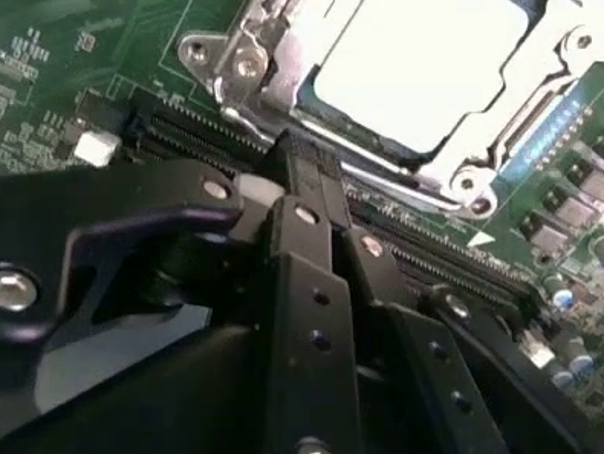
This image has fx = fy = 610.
distance from camera to the point at <152, 63>?
A: 26.5 cm
B: 15.4 cm
B
Checking: how far is the point at <165, 441> from my camera right now?
A: 6.8 cm
B: 3.2 cm
C: 1.5 cm
A
How far away does the point at <335, 48> sit from the point where this was shot?
A: 6.9 cm
B: 14.9 cm
C: 10.1 cm
B
ok so the point at <106, 251> and the point at <314, 182>, which one is further away from the camera in this shot
A: the point at <106, 251>
B: the point at <314, 182>
B
What's the depth to the point at <58, 136>?
A: 16.3 cm
B: 26.9 cm
C: 9.9 cm
A
Is the separation between the point at <468, 356> and the camera under 26 cm?
A: Yes
B: No
A
